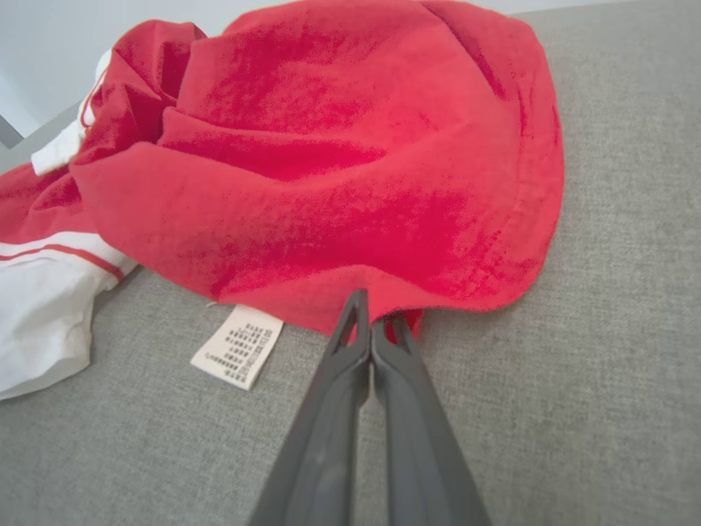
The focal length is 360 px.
Pixel (694, 505) vs pixel (333, 21): is the first one nearer the camera?
=> Yes
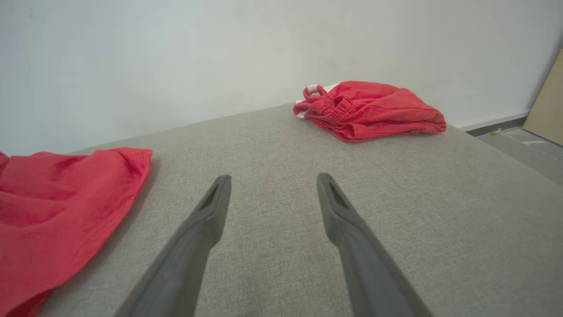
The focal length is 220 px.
Pixel (346, 14) vs the cushion near (286, 140): is the first one nearer the camera?
=> No
